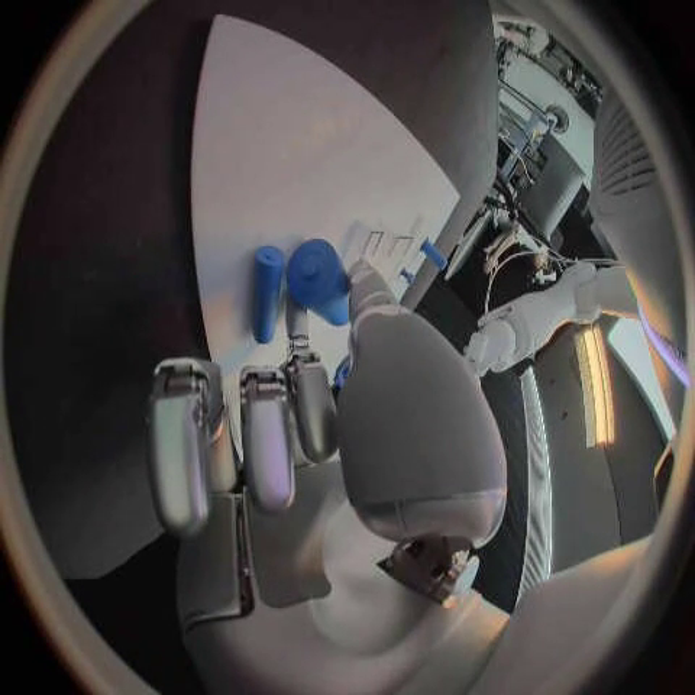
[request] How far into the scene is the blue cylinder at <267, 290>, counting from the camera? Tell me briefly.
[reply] 9.0 centimetres.
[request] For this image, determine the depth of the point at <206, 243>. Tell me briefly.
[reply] 6.6 centimetres or so.
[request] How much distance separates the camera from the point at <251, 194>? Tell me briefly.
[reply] About 6.8 centimetres from the camera.
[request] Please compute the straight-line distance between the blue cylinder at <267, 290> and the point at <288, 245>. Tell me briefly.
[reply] That's roughly 2.8 centimetres.
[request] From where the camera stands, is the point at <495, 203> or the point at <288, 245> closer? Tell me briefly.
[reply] The point at <288, 245>, by the look of it.
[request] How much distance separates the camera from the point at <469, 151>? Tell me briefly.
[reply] 18.4 centimetres.
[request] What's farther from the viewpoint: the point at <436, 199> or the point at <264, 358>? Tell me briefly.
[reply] The point at <436, 199> is further.
